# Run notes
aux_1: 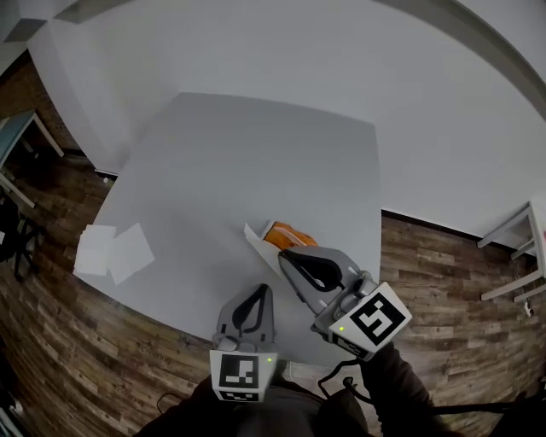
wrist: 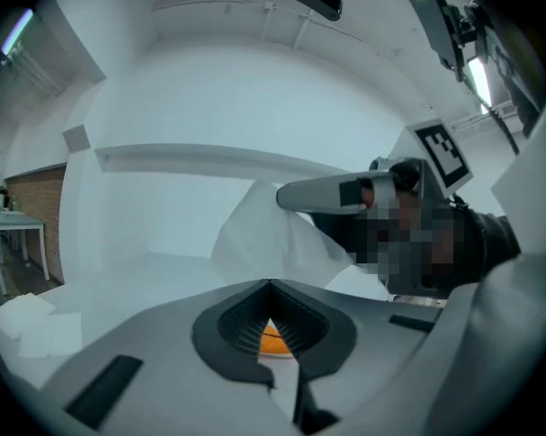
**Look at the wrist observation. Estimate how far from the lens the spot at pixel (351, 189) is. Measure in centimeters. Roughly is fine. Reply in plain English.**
The distance between the lens and the spot at pixel (351, 189) is 10 centimetres.

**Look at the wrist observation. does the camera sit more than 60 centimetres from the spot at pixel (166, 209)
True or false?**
True.

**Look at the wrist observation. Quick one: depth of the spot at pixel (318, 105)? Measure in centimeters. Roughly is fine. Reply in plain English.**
The distance between the lens and the spot at pixel (318, 105) is 94 centimetres.

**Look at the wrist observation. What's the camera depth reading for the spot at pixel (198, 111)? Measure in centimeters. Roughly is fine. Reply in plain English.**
The spot at pixel (198, 111) sits 70 centimetres from the camera.

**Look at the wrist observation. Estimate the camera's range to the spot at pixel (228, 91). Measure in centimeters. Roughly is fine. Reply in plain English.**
The distance from the camera to the spot at pixel (228, 91) comes out to 75 centimetres.

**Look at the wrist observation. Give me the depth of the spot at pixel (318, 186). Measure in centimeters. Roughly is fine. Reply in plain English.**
In camera coordinates, the spot at pixel (318, 186) has a depth of 11 centimetres.

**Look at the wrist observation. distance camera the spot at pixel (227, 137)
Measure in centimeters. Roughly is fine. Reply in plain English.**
The spot at pixel (227, 137) has a depth from the camera of 75 centimetres.

